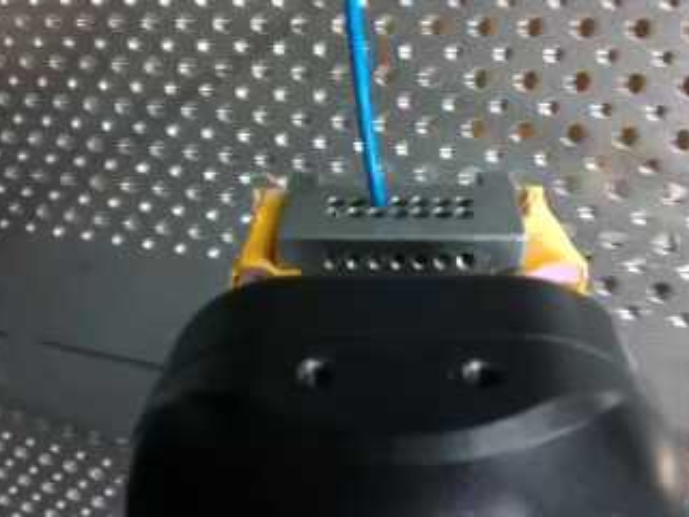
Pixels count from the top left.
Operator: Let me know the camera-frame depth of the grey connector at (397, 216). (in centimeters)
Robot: 12.7 centimeters, roughly.
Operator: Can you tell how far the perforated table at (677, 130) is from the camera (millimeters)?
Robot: 241 millimeters, roughly.
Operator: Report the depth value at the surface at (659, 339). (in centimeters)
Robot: It's about 26.0 centimeters away.
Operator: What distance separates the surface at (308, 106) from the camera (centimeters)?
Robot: Somewhere near 29.6 centimeters.
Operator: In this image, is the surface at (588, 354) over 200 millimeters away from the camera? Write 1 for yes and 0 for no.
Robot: 0
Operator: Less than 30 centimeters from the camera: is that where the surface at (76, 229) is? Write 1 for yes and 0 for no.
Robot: 0
